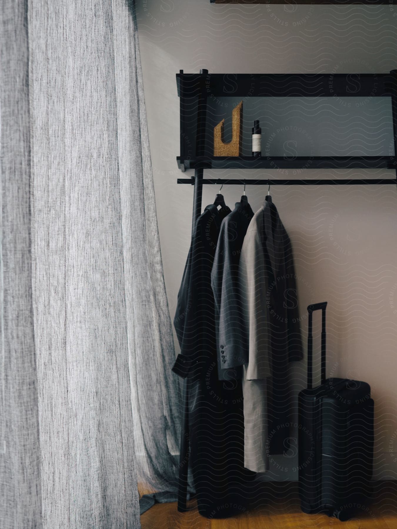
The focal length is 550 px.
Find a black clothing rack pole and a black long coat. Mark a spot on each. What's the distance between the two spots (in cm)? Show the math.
Black clothing rack pole: pixel (197, 212), depth: about 254.1 cm
Black long coat: pixel (206, 384), depth: about 242.3 cm
Gap across the image: about 76.1 cm
Depth gap = 254.1 - 242.3 = 11.8 cm
Straight-line distance = sqrt(gap across the image^2 + depth gap^2) = sqrt(76.1^2 + 11.8^2) = 77.0 cm
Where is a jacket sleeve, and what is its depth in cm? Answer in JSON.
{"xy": [188, 306], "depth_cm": 242.1}
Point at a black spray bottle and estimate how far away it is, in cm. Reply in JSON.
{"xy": [256, 138], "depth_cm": 263.6}
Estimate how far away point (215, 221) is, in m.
2.518
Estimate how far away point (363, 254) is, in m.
2.811
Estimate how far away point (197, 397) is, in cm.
242.0
